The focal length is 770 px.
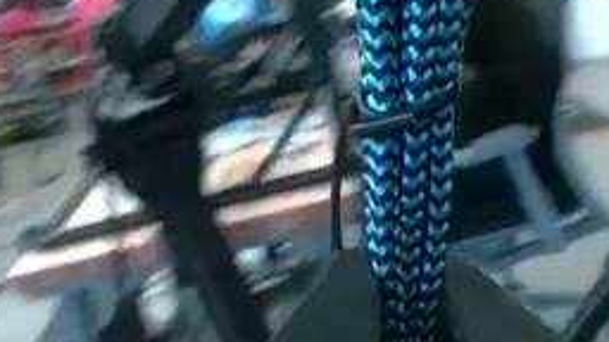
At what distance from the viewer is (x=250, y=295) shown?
64.5 centimetres

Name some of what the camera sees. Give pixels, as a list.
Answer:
- coiled blue braided USB cable (407, 93)

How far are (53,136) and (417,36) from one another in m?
6.180

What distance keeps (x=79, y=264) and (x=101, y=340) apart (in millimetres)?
310

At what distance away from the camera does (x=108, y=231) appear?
6.291ft

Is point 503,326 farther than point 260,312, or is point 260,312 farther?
point 260,312

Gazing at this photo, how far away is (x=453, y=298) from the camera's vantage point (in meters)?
0.089

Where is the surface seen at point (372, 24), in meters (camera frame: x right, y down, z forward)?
(0.007, -0.016, 0.082)

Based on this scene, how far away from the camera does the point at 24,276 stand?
1763mm

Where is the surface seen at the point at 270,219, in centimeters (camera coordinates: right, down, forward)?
(-7.8, 11.3, 179.6)

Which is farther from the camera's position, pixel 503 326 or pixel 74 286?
pixel 74 286

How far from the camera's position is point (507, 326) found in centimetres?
8.1

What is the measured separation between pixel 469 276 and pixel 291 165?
190.1 cm

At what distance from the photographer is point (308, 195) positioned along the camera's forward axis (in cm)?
182.7

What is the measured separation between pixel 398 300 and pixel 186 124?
0.546 m

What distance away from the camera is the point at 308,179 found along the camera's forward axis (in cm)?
190.7

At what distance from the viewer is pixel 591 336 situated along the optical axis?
63.8cm

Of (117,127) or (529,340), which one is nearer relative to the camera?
(529,340)
